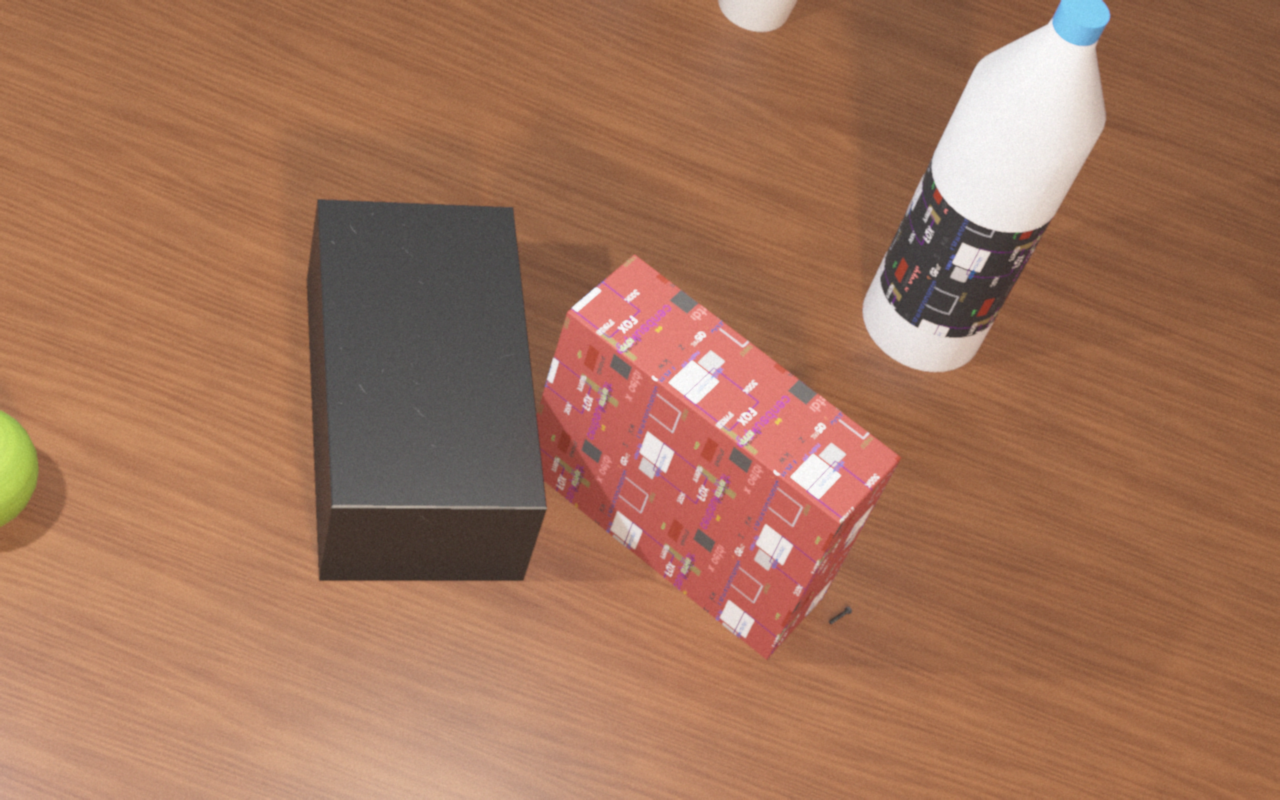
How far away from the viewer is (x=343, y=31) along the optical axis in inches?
61.57

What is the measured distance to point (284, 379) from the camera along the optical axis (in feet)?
4.521

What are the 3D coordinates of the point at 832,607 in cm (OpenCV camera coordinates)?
(12.3, 13.3, 136.6)

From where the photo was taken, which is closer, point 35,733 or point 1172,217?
point 35,733

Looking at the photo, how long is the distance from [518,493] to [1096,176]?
24.08 inches

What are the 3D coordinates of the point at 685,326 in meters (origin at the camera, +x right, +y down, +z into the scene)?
(0.027, -0.043, 1.260)

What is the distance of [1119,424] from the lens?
1.504 meters

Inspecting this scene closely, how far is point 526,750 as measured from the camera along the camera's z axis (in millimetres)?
1263

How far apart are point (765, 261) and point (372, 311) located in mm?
330

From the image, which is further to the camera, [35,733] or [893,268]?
[893,268]

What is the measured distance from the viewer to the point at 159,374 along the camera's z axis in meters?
1.360

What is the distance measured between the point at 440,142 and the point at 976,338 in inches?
15.86

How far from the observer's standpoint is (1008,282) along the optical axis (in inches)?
56.18

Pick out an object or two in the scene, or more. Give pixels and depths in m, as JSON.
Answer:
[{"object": "box", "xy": [421, 394], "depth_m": 1.288}]

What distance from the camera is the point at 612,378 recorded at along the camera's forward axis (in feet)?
4.131

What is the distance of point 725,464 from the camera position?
1238mm

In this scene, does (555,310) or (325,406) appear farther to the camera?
(555,310)

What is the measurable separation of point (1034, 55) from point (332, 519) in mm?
504
